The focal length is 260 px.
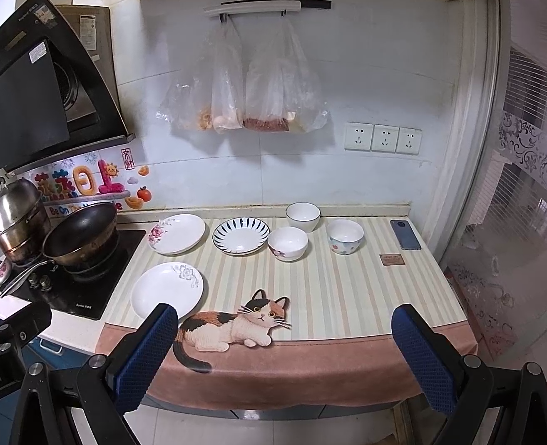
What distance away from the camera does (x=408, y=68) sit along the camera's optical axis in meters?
0.583

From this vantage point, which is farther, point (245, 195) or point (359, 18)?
point (245, 195)

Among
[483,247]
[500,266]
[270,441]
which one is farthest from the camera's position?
[270,441]

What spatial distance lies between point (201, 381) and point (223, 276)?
29.6 centimetres

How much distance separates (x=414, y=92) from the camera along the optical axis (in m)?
0.627

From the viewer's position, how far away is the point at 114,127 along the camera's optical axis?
0.626 m

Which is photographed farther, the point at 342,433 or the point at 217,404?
the point at 342,433

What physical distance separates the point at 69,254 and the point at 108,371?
2.366 feet

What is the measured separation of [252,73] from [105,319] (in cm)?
76.2

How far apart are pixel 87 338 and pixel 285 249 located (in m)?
0.631

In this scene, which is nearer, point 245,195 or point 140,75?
point 140,75

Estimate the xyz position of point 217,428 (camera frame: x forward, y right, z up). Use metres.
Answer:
(0.886, -0.273, -0.951)

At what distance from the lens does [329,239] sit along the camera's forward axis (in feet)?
2.396

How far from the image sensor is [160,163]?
80.4 cm

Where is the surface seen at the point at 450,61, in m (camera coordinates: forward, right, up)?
(0.539, 0.544, 0.513)

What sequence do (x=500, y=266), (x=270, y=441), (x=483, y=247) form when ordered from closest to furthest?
(x=500, y=266) < (x=483, y=247) < (x=270, y=441)

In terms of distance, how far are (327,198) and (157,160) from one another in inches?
23.78

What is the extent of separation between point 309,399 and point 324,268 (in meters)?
0.362

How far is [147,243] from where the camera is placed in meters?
0.820

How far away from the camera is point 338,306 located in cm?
59.5

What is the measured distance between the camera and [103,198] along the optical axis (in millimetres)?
879

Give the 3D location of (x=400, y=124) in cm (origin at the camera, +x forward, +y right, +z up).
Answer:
(69.5, 39.6, 31.3)

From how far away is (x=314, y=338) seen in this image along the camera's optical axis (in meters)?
0.527
